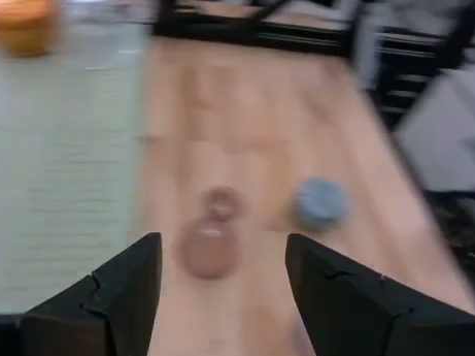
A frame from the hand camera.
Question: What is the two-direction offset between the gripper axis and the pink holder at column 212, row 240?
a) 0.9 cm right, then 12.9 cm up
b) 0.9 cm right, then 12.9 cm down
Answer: b) 0.9 cm right, then 12.9 cm down

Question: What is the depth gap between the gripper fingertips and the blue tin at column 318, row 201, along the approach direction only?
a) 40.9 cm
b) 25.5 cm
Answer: b) 25.5 cm

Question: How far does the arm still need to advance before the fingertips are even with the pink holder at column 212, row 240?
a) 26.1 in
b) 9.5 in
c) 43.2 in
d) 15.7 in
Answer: b) 9.5 in

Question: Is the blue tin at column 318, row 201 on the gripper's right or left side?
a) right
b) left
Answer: a) right

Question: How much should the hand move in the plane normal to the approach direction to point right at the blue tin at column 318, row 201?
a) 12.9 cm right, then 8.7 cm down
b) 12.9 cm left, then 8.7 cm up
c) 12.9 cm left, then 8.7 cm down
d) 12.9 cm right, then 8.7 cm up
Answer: a) 12.9 cm right, then 8.7 cm down

